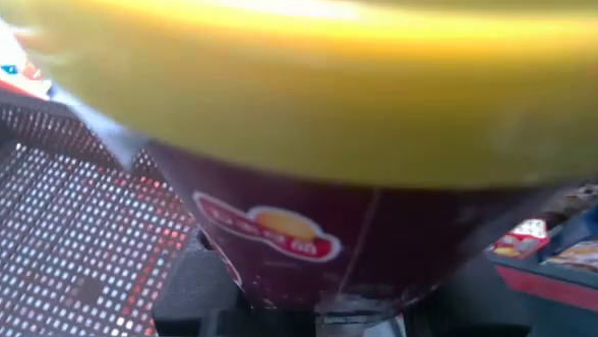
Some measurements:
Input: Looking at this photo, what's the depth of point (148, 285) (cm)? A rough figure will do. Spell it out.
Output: thirty-eight centimetres
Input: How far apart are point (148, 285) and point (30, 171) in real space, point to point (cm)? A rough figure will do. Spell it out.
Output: twenty-four centimetres
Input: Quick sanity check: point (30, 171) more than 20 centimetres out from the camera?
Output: yes
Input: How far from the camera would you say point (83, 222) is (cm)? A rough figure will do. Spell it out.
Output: forty-one centimetres
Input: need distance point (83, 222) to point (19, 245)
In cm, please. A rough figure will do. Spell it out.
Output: eight centimetres
